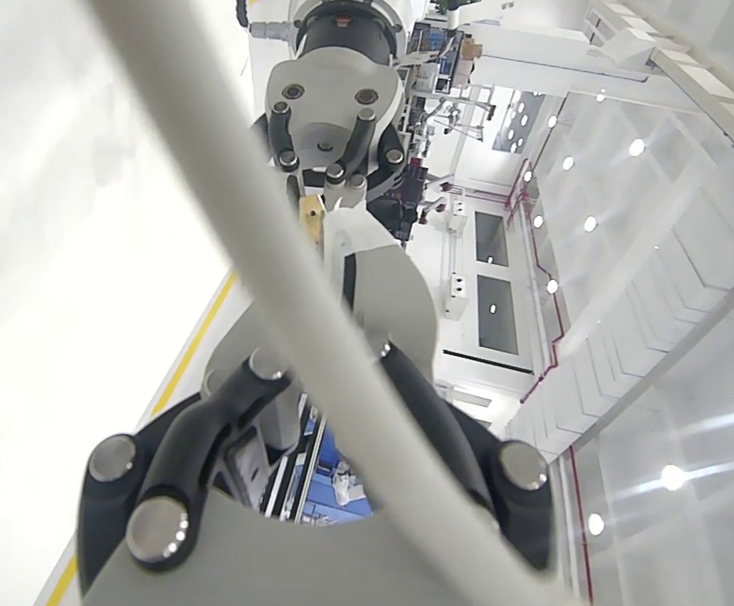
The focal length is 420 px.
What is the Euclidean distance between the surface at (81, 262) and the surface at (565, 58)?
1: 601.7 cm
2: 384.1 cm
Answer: 1
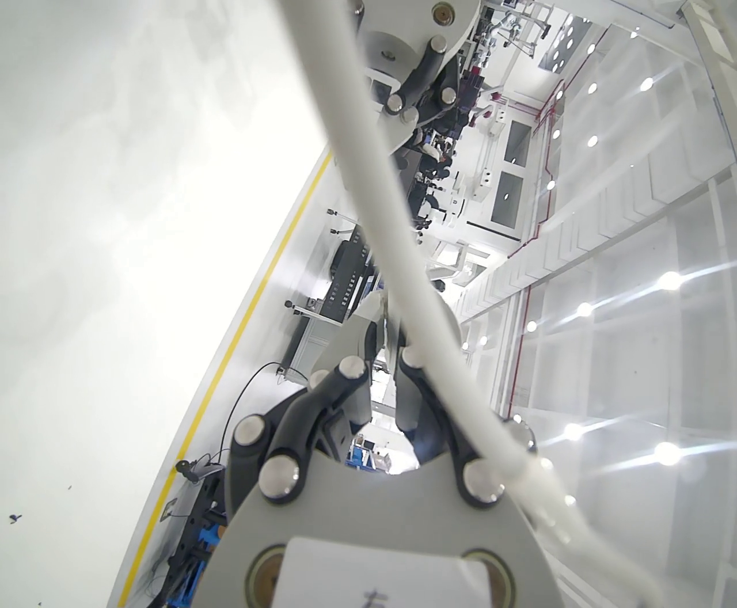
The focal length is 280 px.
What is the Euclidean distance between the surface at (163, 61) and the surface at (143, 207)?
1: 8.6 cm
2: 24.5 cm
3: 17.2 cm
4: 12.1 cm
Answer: 4
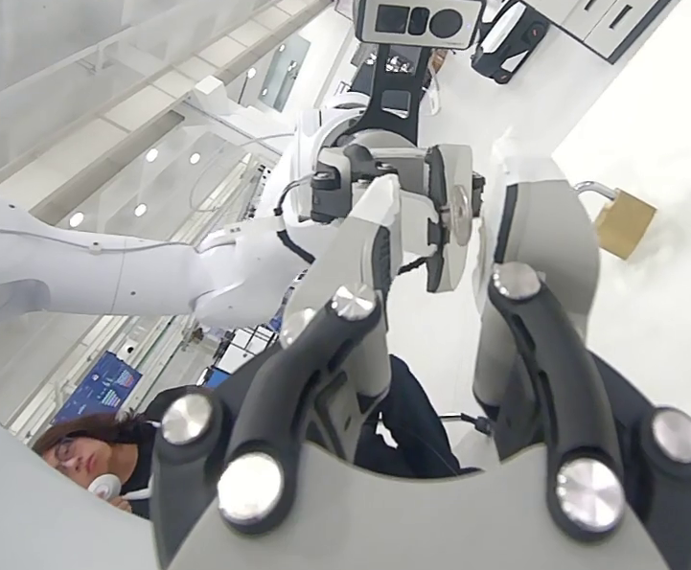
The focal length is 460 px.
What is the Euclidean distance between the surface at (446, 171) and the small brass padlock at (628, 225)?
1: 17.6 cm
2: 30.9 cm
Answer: 1
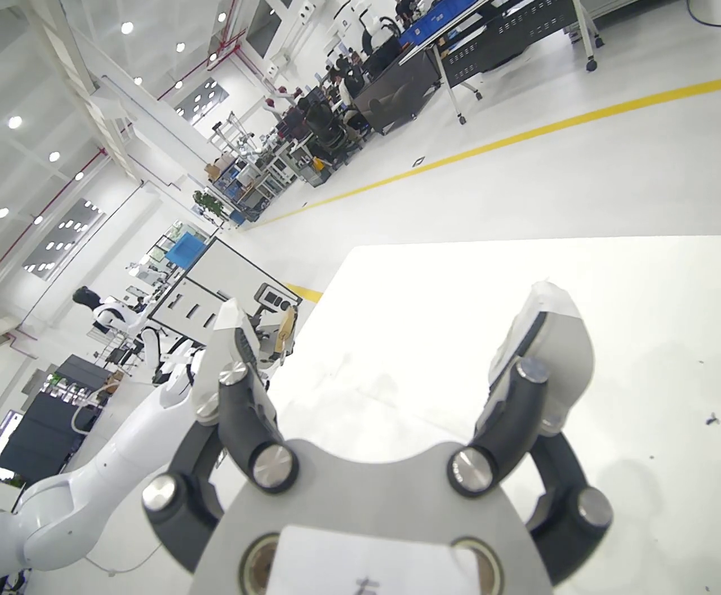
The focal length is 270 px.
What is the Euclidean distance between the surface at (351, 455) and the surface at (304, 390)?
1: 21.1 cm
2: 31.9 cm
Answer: 1
